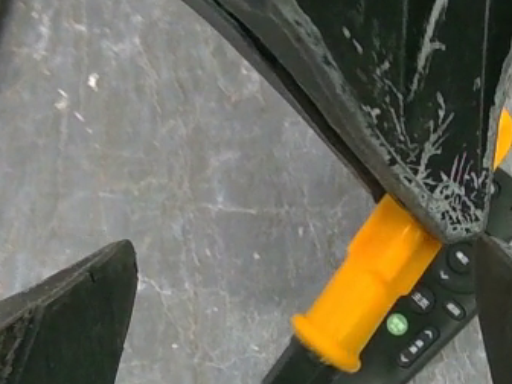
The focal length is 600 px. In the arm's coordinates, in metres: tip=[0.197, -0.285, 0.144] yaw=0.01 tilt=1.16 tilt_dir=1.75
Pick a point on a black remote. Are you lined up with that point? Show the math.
Black remote: pixel (425, 317)
Spot straight below the gripper: (404, 288)
Offset right in the image ~ 0.008 m
Offset up in the image ~ -0.012 m
Image right, in the arm's axes = (cos(yaw), sin(yaw)) = (cos(0.01), sin(0.01)) = (1.000, 0.010)
Image up, in the arm's axes = (-sin(yaw), cos(yaw)) = (-0.010, 1.000)
Move = offset right * image right + offset up * image up = 0.008 * (1.000, 0.010) + (-0.012) * (-0.010, 1.000) = (0.008, -0.012) m
Goal = tip + move = (0.197, -0.285) + (0.008, -0.012) = (0.205, -0.297) m
Length of the move = sqrt(0.008**2 + (-0.012)**2) = 0.014 m
Lined up (within 0.02 m)? 0.014 < 0.02, so yes
